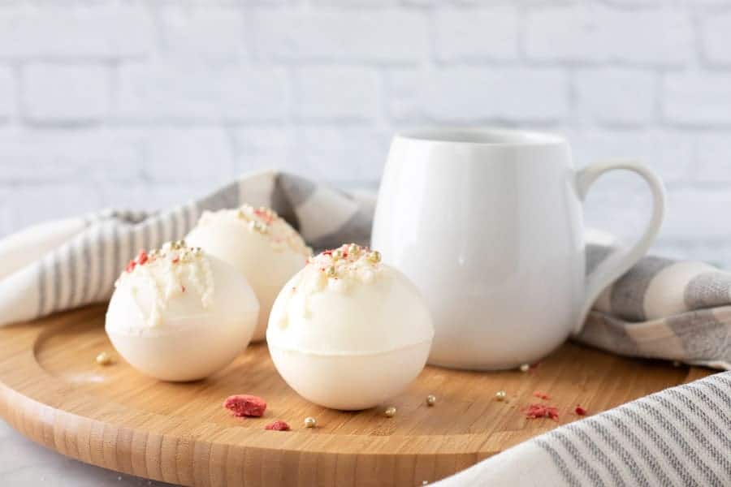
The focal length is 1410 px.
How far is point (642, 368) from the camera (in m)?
0.596
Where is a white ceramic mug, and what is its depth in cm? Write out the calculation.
Location: (496, 239)
Edges: (396, 137), (579, 329)
Apparent span = sqrt((579 - 396)^2 + (329 - 137)^2) = 265 px
Real span: about 10.7 cm
Depth = focal length * real span / apparent span = 1410 * 10.7 / 265 = 56.9 cm
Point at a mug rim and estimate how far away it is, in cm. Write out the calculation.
Location: (480, 136)
Edges: (395, 135), (564, 140)
Apparent span = sqrt((564 - 395)^2 + (140 - 135)^2) = 169 px
Real span: about 7.3 cm
Depth = focal length * real span / apparent span = 1410 * 7.3 / 169 = 60.9 cm
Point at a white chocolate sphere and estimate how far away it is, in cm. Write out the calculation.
Location: (349, 330)
Edges: (266, 337), (430, 324)
Apparent span = sqrt((430 - 266)^2 + (337 - 324)^2) = 165 px
Real span: about 6.1 cm
Depth = focal length * real span / apparent span = 1410 * 6.1 / 165 = 52.1 cm
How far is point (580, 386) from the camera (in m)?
0.570
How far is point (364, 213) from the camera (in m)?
0.700
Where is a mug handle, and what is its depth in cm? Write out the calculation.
Location: (635, 250)
Edges: (580, 331), (635, 164)
Apparent span = sqrt((635 - 580)^2 + (331 - 164)^2) = 176 px
Real span: about 7.4 cm
Depth = focal length * real span / apparent span = 1410 * 7.4 / 176 = 59.3 cm
